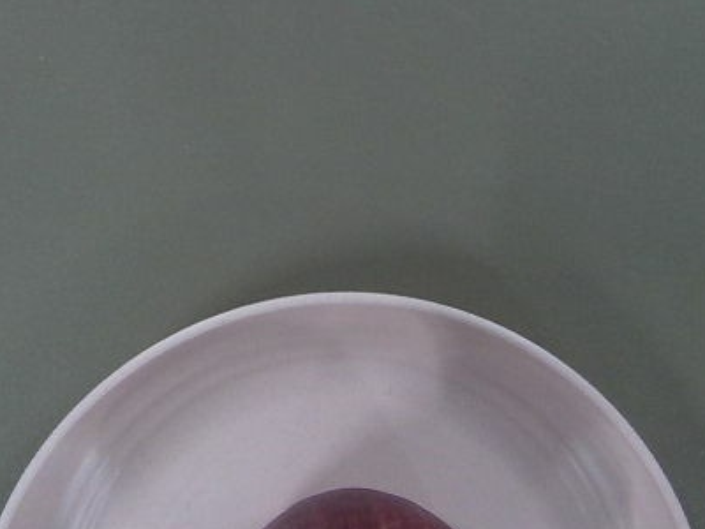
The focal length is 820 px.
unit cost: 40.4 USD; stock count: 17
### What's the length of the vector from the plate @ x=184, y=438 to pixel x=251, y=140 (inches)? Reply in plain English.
roughly 3.5 in

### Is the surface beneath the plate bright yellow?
No, it is greyish green.

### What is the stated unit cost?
40.4 USD

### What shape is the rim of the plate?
The visible rim of the plate is curved, like an arc of a circle.

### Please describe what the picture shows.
The picture shows part of a pale, pinkish plate on a plain grey-green surface, with a dark red, rounded object partly visible on it at the bottom edge.

